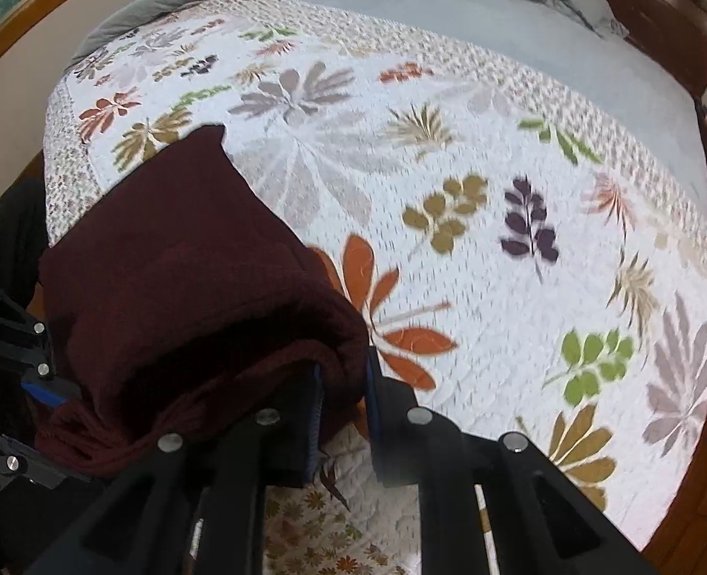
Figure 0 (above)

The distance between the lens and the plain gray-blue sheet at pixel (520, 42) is 45.4 cm.
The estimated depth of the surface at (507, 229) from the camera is 24.6 cm.
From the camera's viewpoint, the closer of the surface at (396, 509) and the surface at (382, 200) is the surface at (396, 509).
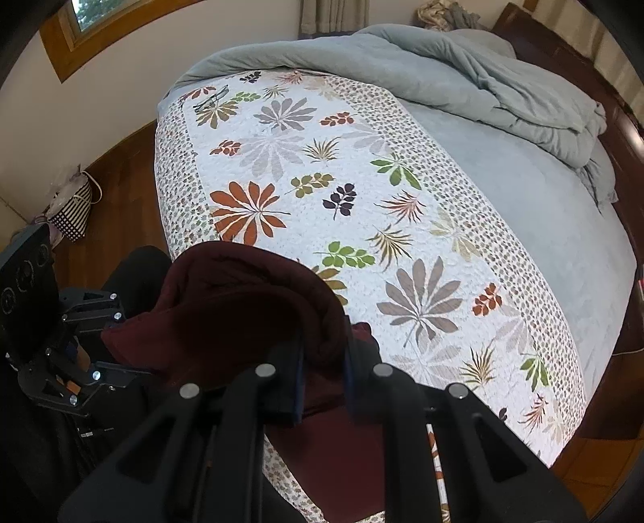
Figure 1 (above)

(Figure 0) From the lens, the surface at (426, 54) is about 40.6 cm away.
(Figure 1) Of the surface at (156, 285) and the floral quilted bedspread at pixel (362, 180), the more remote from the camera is the floral quilted bedspread at pixel (362, 180).
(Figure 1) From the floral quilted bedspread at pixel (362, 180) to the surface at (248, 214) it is 26.8 cm.
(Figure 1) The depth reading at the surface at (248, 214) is 48.3 cm.
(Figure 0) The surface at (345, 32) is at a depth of 47.1 cm.
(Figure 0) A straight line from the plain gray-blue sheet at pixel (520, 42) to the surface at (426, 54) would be 28.7 cm long.
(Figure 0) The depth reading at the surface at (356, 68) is 38.2 cm.
